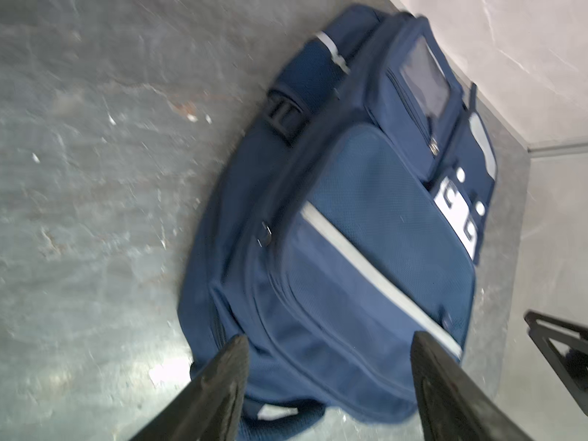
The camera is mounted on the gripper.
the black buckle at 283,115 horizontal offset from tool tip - Left by 42mm
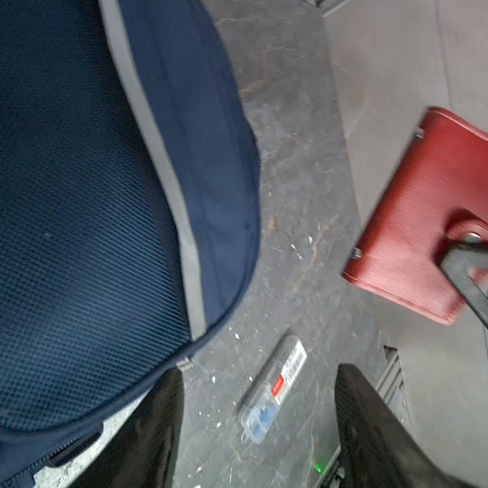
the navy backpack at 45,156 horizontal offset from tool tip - Left by 101mm
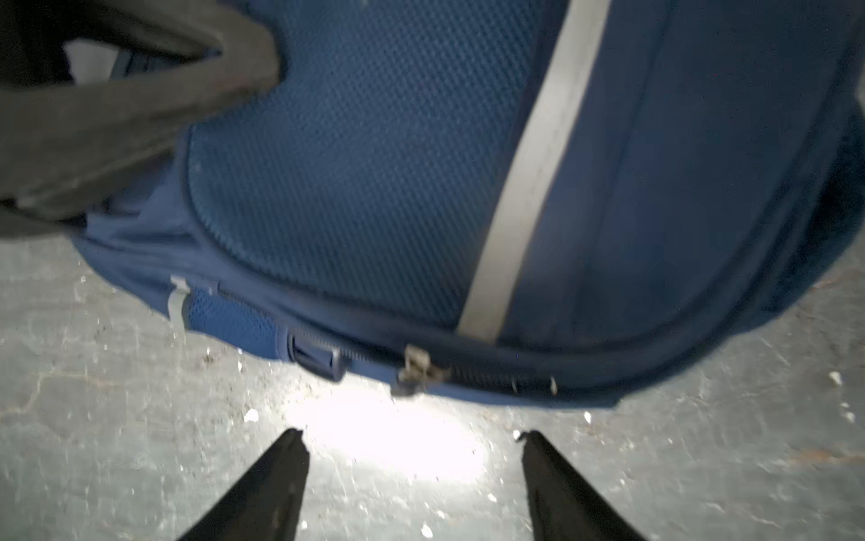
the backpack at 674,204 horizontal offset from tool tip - Right by 69mm
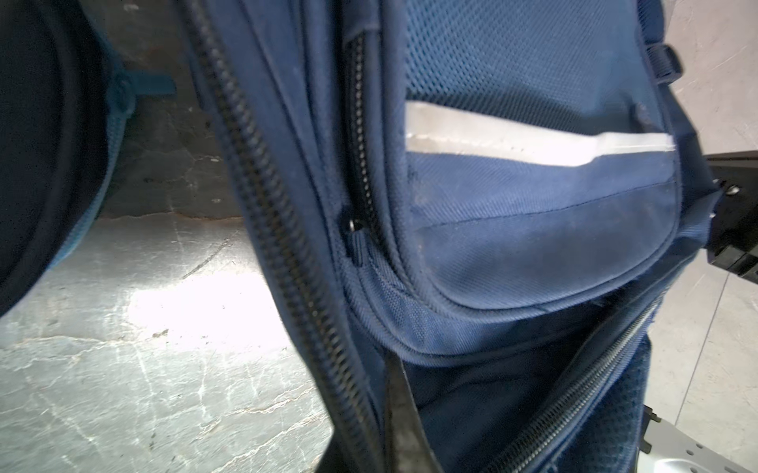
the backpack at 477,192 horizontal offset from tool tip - Right by 30mm
